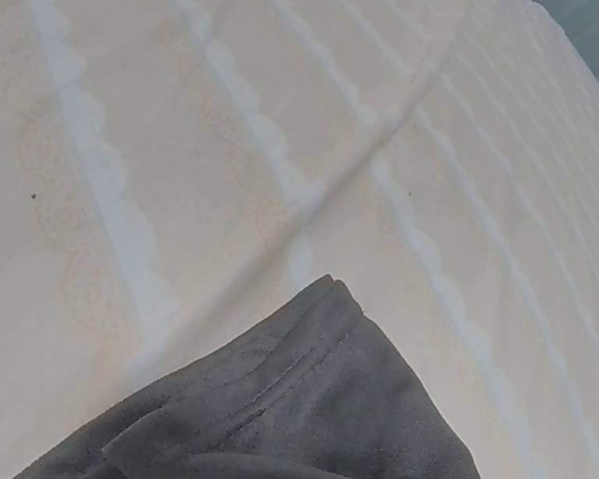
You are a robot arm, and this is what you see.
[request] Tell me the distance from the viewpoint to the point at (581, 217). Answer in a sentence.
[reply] It's about 36.6 cm away.
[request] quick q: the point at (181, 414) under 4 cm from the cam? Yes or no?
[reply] no
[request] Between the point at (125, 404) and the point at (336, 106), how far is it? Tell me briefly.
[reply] Somewhere around 18.9 cm.
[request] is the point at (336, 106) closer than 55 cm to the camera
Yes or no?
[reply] yes
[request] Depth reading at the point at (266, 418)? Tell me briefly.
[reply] Roughly 11.5 cm.
